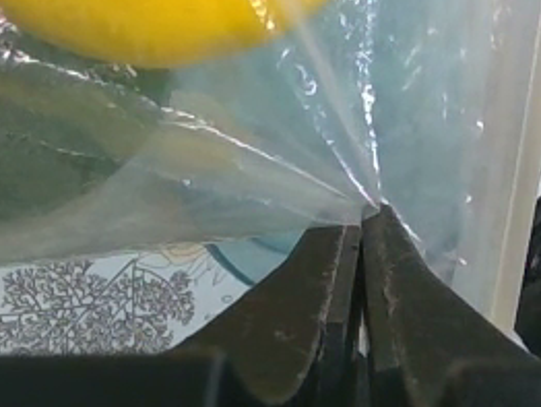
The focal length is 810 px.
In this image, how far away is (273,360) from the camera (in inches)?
3.10

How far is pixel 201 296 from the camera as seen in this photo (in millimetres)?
347

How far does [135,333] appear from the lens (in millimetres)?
328

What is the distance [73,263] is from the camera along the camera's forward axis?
30.5 cm

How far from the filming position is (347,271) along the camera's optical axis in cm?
10.8

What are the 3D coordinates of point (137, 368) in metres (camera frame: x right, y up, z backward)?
(-0.005, -0.007, -0.035)

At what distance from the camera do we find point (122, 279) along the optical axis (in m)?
0.32

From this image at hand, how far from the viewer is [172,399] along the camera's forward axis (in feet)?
0.11

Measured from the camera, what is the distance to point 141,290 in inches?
12.88

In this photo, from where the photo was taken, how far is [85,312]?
312 mm
